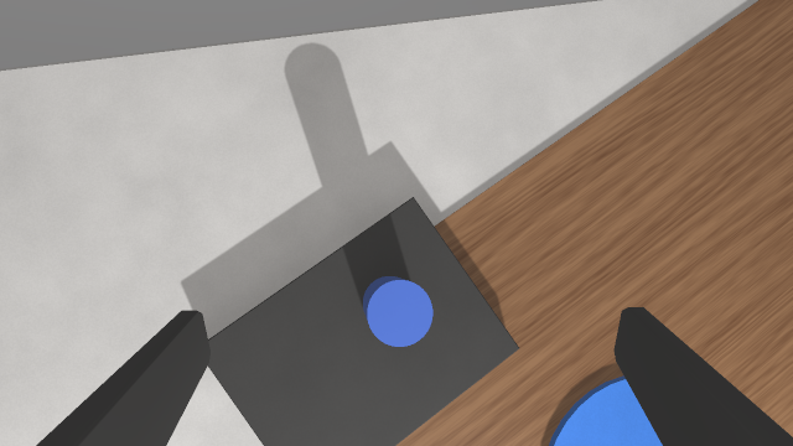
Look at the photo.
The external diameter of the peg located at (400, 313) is 2.2 cm.
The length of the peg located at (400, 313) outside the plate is 3.6 cm.
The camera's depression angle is 82°.
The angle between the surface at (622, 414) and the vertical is 90°.
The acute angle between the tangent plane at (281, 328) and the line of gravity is 90°.
